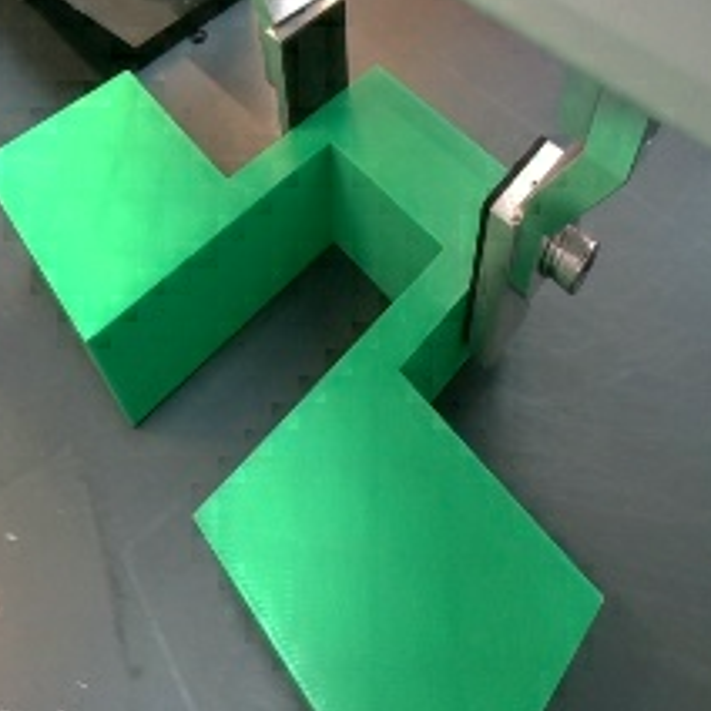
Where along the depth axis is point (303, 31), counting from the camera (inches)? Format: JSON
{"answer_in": 5.8}
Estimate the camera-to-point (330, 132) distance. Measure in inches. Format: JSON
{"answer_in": 6.2}
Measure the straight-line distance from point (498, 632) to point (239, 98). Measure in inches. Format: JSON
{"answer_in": 6.5}
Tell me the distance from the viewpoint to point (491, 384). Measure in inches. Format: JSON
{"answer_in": 5.7}
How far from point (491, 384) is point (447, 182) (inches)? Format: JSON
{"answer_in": 1.8}
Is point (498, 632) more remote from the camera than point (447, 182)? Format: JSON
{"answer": false}
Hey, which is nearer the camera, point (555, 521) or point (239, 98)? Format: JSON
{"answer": "point (555, 521)"}
